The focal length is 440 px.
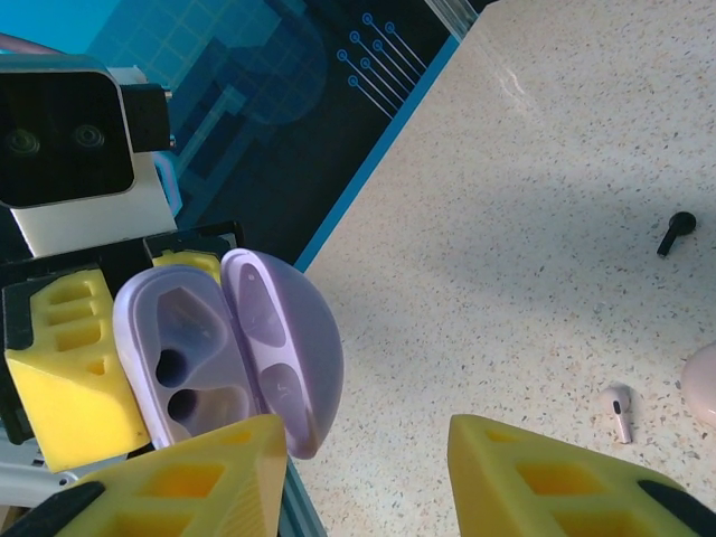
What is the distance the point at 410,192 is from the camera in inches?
23.12

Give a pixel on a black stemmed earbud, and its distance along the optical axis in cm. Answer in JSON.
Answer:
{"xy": [674, 232], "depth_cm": 28.7}

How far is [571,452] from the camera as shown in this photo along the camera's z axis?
71 mm

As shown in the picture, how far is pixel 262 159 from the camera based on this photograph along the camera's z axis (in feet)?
2.325

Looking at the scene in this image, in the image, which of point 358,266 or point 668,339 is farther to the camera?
point 358,266

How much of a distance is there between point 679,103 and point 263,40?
1.825ft

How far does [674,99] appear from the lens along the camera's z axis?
35.3cm

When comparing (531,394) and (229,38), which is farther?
(229,38)

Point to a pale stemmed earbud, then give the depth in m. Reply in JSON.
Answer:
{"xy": [619, 412], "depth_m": 0.255}

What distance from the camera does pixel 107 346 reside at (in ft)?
0.351

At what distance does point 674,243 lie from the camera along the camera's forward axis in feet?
0.965

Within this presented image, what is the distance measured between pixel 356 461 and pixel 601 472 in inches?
14.67

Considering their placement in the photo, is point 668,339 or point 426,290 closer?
point 668,339

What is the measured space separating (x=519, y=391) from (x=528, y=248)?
12.9 cm

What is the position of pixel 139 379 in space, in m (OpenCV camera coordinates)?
(-0.046, 0.022, 0.090)

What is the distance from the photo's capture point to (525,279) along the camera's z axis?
0.372m

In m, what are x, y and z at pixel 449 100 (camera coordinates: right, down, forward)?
(0.131, -0.254, 0.640)

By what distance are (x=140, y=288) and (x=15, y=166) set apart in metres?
0.086

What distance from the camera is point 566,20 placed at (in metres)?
0.523
